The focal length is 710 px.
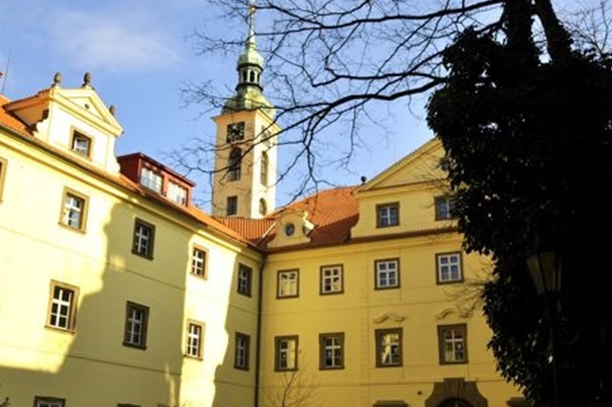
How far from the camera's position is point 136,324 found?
24.8 meters

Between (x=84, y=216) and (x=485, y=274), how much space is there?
15152 mm

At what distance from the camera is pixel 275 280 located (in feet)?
106

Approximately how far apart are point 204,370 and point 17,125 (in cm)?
1182

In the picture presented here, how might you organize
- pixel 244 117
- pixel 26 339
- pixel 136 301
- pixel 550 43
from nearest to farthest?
pixel 550 43
pixel 26 339
pixel 136 301
pixel 244 117

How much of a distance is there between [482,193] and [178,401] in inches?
722

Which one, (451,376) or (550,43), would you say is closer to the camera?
(550,43)

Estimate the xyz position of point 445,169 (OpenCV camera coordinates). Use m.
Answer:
(2.62, -0.63, 13.27)

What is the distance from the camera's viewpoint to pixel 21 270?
67.1 ft

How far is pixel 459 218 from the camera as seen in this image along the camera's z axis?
11354 millimetres

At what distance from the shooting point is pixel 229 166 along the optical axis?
11.6 metres

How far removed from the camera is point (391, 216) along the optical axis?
30739 millimetres

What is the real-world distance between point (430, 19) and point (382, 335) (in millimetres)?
18640

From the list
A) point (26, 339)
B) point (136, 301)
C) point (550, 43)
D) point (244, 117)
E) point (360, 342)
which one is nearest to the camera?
point (550, 43)

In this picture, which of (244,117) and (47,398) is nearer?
(47,398)

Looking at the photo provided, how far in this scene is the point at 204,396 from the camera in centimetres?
2753

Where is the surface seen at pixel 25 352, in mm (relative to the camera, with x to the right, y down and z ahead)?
(-7984, 4244, 20069)

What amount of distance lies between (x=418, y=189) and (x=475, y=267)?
4280mm

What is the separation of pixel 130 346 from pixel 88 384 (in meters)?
2.30

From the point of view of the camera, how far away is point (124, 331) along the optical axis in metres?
24.0

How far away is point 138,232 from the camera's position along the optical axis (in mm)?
25470

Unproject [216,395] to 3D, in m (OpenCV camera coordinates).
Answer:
(-3.61, 7.73, 28.29)

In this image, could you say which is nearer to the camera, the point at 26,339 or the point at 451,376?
the point at 26,339
